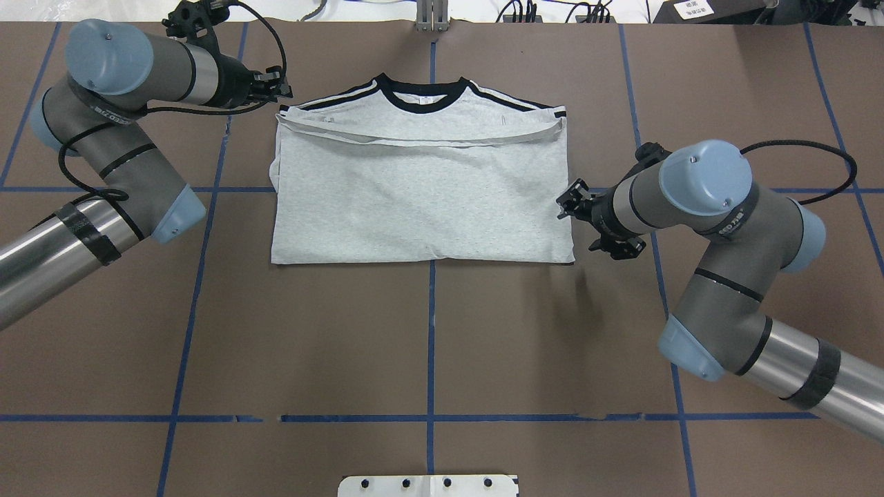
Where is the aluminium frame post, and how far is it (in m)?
(432, 15), 0.991 m
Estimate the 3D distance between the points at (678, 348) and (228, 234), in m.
0.734
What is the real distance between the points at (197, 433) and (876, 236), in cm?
120.8
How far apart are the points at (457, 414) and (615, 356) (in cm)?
27.6
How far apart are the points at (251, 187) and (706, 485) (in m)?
0.905
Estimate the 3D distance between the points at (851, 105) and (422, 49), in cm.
87.9
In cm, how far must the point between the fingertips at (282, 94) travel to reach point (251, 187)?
18.7
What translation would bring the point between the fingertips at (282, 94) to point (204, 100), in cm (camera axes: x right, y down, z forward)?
-4.2, 6.6, -18.3
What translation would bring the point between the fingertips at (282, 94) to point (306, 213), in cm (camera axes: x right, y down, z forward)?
2.6, 19.9, 4.7
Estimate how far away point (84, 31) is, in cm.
49.9
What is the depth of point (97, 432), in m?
0.740
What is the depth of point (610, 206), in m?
0.642
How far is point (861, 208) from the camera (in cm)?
89.7
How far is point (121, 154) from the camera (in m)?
0.577
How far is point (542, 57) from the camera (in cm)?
101.8
